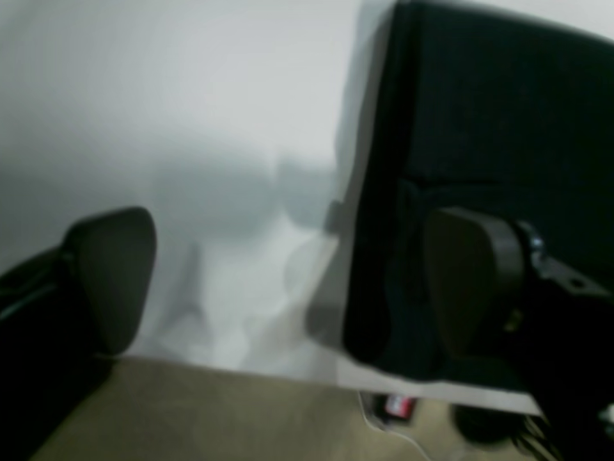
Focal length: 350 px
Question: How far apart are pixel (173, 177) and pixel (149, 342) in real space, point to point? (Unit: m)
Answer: 0.086 m

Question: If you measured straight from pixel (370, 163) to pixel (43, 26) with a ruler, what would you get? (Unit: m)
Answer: 0.176 m

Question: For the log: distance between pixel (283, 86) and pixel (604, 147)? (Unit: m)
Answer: 0.170 m

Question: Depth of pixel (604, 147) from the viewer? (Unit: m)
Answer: 0.186 m

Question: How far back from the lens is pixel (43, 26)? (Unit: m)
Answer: 0.167 m

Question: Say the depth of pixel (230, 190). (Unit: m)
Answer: 0.174 m

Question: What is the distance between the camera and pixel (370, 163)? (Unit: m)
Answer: 0.176 m

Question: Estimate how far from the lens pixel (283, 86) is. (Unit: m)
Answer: 0.174 m

